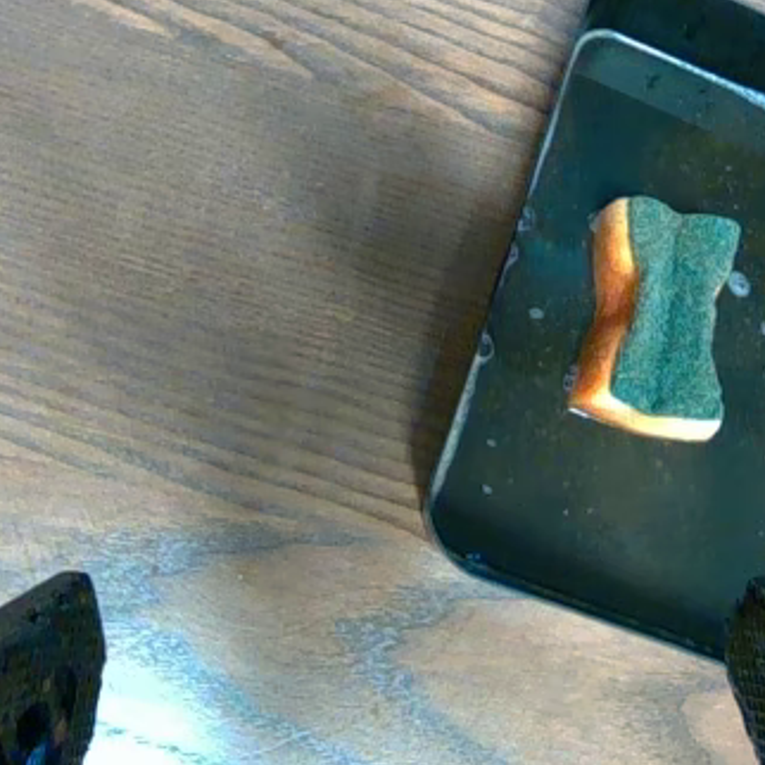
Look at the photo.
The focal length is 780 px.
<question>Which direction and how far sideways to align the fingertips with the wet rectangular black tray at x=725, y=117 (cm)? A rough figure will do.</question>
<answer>right by 14 cm</answer>
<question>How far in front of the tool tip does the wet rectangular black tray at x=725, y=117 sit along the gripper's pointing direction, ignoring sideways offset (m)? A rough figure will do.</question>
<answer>about 0.30 m</answer>
